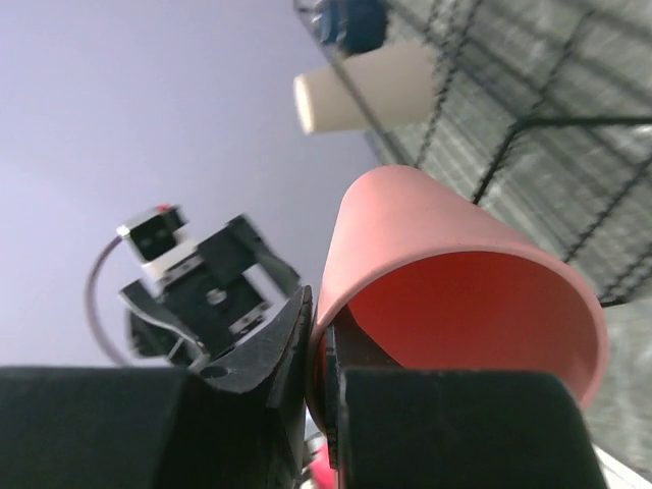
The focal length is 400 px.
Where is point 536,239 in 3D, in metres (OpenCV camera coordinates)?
(0.250, -0.003, 0.490)

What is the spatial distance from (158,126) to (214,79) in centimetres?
14.5

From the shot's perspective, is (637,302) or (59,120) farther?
(59,120)

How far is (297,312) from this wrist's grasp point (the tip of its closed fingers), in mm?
38

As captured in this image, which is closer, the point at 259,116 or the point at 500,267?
the point at 500,267

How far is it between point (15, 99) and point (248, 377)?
0.915 metres

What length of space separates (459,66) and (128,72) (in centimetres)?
60.3

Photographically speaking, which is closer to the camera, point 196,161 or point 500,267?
point 500,267

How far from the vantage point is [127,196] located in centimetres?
78.7

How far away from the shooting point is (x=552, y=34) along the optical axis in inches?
17.19

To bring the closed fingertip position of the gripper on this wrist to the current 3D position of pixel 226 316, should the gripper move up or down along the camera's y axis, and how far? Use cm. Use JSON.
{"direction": "down", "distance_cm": 5.4}

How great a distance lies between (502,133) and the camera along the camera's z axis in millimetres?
523

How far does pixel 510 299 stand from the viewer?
150mm

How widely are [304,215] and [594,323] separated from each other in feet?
2.646

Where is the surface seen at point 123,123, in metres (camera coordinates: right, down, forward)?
(-0.404, -0.229, 0.765)

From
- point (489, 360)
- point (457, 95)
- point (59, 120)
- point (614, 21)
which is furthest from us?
point (59, 120)

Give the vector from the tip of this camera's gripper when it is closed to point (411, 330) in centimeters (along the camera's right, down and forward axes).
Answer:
(3.9, 2.0, 2.6)

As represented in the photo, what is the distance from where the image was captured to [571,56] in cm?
41.7

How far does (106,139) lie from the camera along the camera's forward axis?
2.496 feet

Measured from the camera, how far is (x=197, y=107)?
0.798 metres

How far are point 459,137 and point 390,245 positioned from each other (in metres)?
0.561

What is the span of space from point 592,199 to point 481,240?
39.5 cm

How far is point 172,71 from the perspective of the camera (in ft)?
2.546

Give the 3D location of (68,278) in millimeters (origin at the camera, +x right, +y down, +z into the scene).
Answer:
(-521, 71, 780)

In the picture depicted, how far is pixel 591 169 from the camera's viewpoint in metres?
0.407

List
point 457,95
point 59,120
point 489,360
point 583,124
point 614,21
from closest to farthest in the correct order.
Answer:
point 489,360 < point 583,124 < point 614,21 < point 457,95 < point 59,120

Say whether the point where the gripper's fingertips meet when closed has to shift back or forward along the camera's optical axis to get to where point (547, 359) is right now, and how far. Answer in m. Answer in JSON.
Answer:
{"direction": "back", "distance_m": 0.021}
